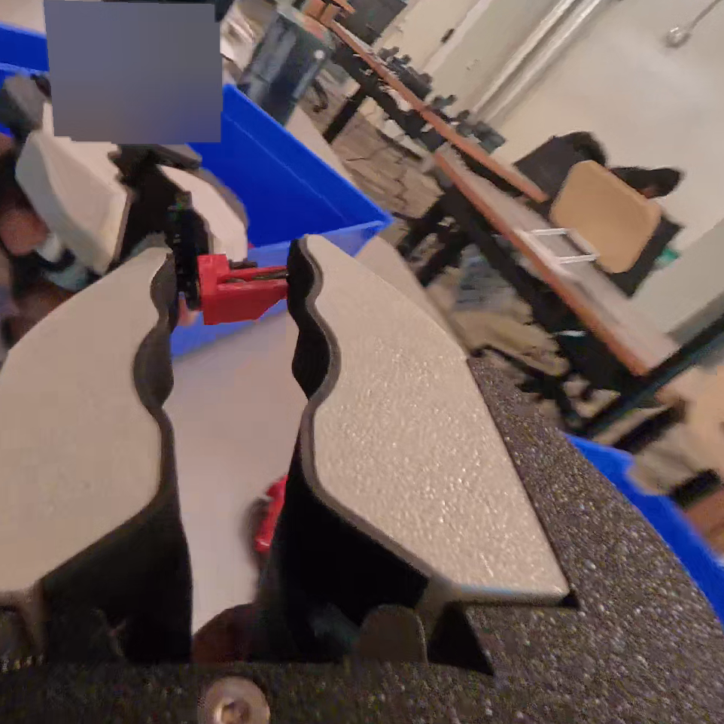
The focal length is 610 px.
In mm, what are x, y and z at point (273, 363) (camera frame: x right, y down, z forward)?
(-73, -1, 461)

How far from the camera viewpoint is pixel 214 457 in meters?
0.351

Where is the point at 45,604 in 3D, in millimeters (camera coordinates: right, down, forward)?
(-33, 25, 60)

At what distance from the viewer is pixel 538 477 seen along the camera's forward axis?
8.3cm

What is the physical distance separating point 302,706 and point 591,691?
2.7 cm

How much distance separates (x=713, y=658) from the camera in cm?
6.8

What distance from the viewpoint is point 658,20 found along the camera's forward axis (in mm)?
5245

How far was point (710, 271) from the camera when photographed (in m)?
5.163

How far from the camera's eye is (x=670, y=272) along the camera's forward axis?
500.0 centimetres

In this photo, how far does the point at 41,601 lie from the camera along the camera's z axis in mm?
60

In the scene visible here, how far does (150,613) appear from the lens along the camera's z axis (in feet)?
0.786

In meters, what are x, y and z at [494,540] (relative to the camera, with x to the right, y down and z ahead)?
(0.013, 0.019, 0.074)

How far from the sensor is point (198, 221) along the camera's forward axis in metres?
0.146
